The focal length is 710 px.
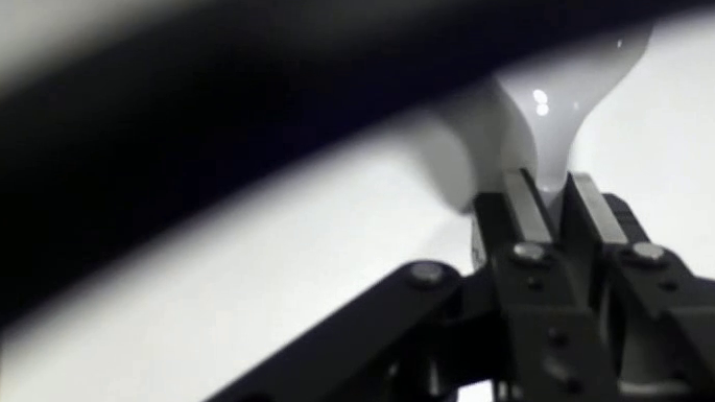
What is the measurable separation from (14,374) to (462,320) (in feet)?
0.349

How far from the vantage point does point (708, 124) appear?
0.168 metres

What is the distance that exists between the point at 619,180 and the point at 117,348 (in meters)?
0.123

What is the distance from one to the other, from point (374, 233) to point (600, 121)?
59 millimetres

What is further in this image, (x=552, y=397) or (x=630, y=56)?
(x=630, y=56)

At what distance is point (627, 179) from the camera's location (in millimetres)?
170

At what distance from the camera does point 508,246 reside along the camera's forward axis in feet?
0.423

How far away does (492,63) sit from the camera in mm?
156

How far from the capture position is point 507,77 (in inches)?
6.23

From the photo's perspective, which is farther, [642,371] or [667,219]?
[667,219]

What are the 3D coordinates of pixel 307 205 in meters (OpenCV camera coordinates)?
(-0.011, 0.001, 0.162)

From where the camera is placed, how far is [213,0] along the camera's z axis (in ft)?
0.475

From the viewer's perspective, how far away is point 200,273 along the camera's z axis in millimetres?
164

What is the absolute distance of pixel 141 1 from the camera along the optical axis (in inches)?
5.63

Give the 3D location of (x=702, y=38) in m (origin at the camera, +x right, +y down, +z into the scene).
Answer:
(0.082, -0.038, 0.161)

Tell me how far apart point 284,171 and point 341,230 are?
0.064ft

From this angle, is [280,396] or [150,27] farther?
[150,27]

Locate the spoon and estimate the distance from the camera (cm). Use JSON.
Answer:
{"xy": [559, 101], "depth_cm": 15.9}
